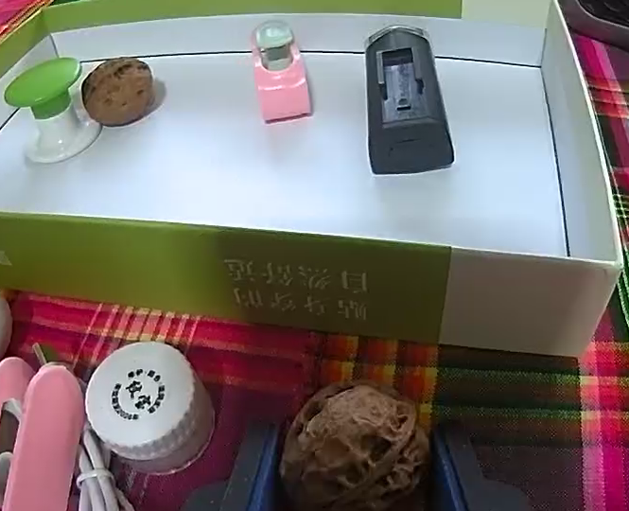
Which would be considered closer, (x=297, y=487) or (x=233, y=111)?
(x=297, y=487)

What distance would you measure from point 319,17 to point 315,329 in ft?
0.478

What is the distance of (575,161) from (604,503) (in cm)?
9.7

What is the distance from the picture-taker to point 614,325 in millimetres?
139

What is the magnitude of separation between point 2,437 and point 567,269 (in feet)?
0.422

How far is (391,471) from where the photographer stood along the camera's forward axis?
0.101m

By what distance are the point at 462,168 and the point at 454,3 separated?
7.9 cm

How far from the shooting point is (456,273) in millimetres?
118

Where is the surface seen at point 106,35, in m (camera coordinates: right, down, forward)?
(-0.101, -0.107, 0.255)

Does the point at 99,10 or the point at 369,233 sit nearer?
the point at 369,233

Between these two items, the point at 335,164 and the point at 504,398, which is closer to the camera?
the point at 504,398

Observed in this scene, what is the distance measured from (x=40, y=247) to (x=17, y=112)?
13.8cm

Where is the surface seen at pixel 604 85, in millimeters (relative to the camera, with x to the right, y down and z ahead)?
(122, -74, 219)

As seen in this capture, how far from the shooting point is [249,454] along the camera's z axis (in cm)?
10.2

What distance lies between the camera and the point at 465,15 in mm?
215

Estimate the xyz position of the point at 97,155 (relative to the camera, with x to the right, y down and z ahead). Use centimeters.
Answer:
(-8.4, -3.9, 21.2)

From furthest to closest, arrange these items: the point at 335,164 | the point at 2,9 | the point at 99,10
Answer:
the point at 2,9 → the point at 99,10 → the point at 335,164

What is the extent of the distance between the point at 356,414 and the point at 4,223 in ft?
0.343

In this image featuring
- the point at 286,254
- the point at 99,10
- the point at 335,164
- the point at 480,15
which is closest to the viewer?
the point at 286,254

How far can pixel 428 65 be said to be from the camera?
0.625 feet

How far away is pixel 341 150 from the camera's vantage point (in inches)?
7.72

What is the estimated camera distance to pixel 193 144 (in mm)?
208

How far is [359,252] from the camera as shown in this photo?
12.0 cm
